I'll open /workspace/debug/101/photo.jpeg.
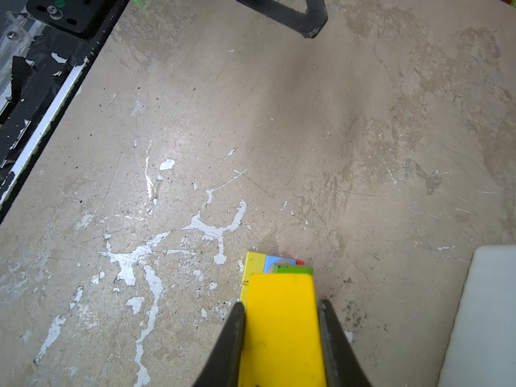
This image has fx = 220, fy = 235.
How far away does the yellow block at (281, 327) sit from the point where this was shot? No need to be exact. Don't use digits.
Nine centimetres.
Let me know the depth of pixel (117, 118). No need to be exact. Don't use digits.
Twenty-seven centimetres.
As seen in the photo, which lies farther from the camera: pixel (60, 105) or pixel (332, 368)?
Pixel (60, 105).
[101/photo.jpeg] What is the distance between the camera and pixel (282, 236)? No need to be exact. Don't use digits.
Twenty-six centimetres.
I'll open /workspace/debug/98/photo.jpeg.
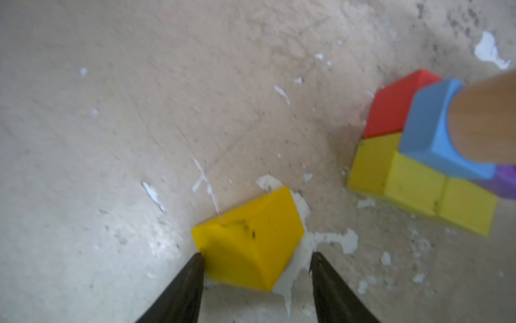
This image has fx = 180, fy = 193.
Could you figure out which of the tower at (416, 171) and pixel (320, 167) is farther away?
Pixel (320, 167).
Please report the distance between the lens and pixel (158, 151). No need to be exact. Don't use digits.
Ten centimetres.
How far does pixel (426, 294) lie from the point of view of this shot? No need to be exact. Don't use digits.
Twelve centimetres.
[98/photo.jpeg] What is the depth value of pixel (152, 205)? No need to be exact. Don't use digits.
Ten centimetres.
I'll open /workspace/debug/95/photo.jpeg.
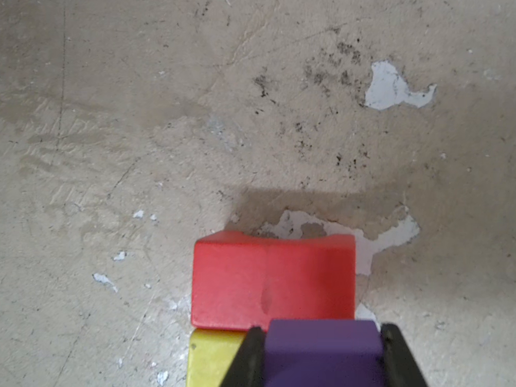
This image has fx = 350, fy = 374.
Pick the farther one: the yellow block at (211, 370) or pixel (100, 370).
Pixel (100, 370).
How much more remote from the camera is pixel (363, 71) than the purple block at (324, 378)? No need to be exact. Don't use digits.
Six centimetres.
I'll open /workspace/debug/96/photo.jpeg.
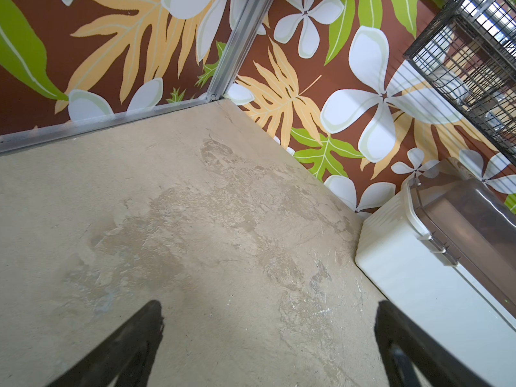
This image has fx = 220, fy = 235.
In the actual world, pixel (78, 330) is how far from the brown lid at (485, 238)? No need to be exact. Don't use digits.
Forty-six centimetres.
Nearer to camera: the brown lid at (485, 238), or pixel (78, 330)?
Pixel (78, 330).
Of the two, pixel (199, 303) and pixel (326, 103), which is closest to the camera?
Pixel (199, 303).
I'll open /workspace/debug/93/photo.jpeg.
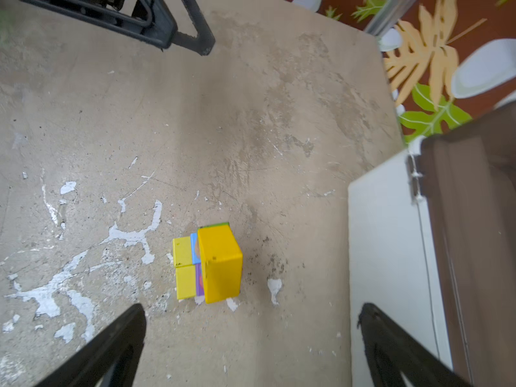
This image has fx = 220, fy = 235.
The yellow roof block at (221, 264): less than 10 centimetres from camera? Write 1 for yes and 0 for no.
0
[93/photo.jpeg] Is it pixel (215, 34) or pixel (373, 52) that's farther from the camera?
Pixel (373, 52).
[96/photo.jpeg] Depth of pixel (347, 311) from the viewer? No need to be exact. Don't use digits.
Thirty-two centimetres.
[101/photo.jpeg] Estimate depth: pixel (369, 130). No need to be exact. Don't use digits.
Twenty-eight centimetres.
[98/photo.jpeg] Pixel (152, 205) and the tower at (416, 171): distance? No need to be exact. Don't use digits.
Thirteen centimetres.
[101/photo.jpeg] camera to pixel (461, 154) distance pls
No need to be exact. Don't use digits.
Twenty-nine centimetres.
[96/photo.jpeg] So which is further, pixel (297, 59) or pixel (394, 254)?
Pixel (297, 59).
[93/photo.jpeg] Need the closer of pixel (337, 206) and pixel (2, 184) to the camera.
Pixel (2, 184).
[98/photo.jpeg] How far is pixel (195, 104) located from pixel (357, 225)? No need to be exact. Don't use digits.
Twelve centimetres.
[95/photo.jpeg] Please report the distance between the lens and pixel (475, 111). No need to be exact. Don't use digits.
Fourteen centimetres.
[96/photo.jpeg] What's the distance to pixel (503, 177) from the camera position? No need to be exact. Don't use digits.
Forty-two centimetres.
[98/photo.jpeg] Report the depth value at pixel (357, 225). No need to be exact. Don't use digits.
Eleven centimetres.
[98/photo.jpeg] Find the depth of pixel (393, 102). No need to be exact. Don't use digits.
Ten centimetres.
